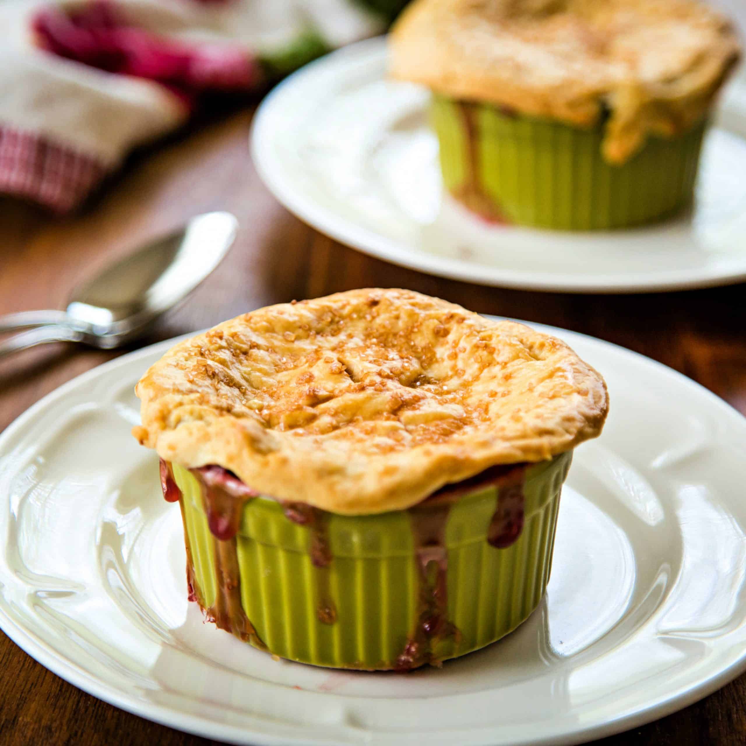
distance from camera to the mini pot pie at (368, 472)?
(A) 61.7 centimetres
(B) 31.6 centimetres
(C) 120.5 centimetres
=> (B) 31.6 centimetres
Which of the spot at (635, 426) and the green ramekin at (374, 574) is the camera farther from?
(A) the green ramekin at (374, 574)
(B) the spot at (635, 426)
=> (B) the spot at (635, 426)
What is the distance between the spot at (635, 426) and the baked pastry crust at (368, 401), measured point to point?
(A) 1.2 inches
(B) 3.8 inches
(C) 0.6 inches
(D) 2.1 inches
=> (B) 3.8 inches
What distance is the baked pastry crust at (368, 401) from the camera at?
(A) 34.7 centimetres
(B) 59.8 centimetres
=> (A) 34.7 centimetres
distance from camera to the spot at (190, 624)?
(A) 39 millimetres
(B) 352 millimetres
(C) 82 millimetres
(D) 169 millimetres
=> (B) 352 millimetres
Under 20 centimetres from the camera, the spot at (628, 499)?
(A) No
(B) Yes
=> (A) No
